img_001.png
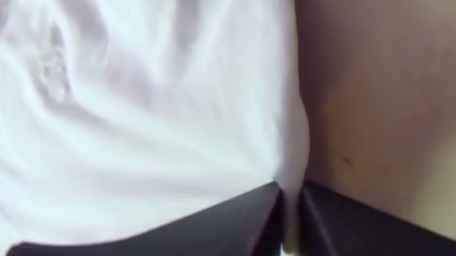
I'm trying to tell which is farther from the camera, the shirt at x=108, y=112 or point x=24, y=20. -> point x=24, y=20
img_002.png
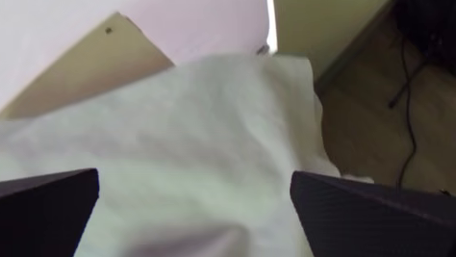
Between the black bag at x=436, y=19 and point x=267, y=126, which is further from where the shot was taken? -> black bag at x=436, y=19
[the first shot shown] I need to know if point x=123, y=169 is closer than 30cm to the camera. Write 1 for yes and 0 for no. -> 1
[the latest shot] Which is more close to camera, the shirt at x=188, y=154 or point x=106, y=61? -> shirt at x=188, y=154
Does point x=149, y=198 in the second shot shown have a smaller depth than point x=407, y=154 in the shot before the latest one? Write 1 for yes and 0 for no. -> 0
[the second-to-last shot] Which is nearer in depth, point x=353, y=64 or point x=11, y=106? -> point x=353, y=64
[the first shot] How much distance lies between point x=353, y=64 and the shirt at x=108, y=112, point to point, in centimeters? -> 11
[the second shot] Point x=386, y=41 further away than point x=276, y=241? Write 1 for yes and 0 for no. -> 1
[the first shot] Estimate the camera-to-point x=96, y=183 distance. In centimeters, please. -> 20
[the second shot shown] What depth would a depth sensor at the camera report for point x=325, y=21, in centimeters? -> 83
